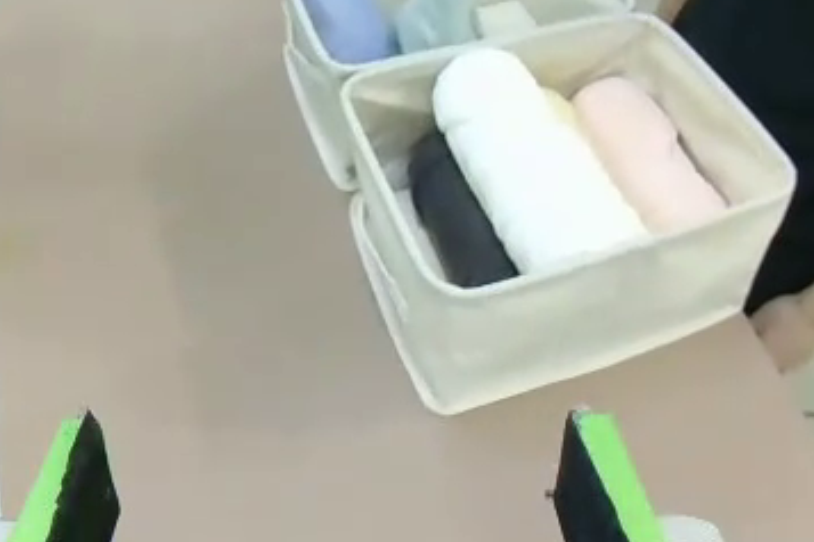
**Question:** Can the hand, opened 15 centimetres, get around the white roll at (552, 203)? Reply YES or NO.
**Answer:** YES

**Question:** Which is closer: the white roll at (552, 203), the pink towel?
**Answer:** the white roll

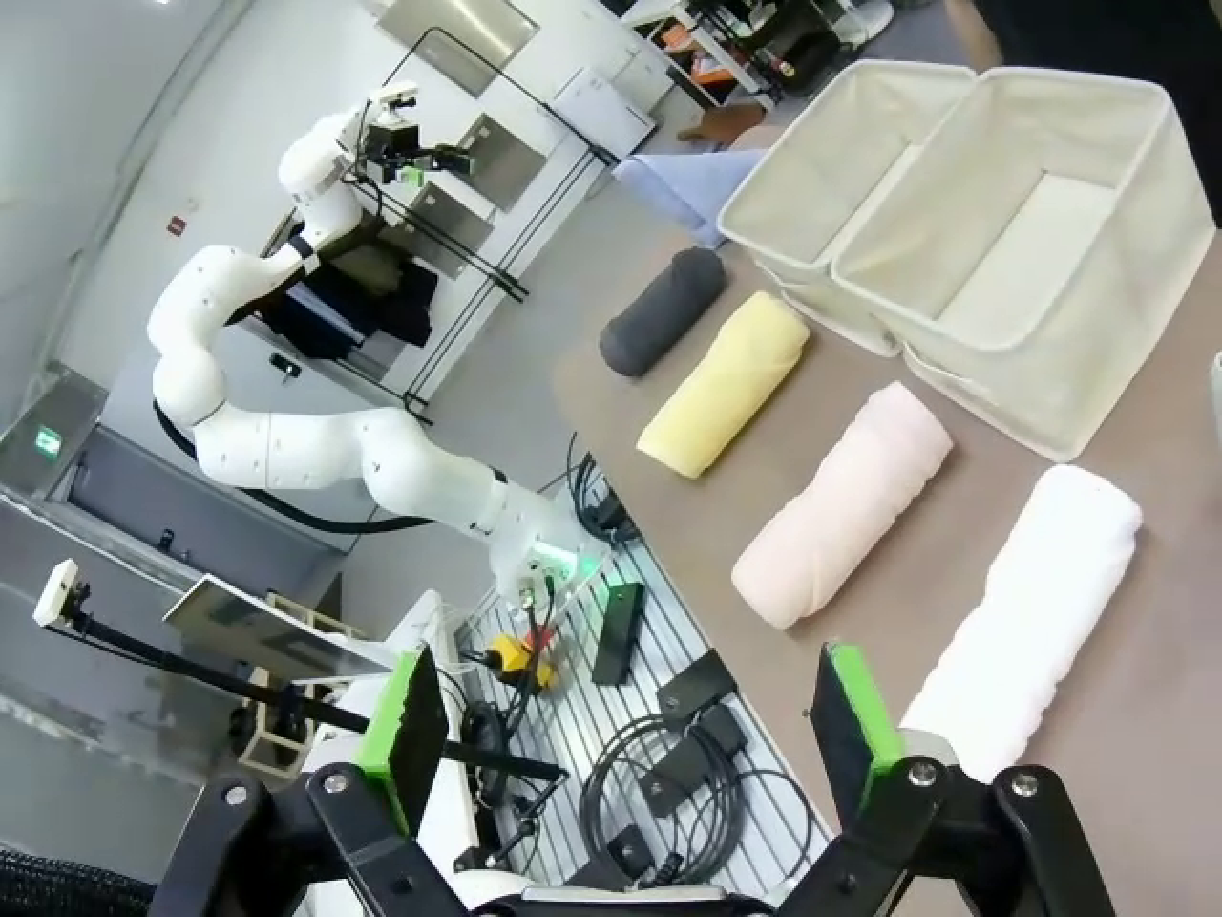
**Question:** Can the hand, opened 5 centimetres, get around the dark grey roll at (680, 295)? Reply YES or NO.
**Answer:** NO

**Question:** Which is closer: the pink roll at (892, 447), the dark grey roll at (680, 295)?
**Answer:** the pink roll

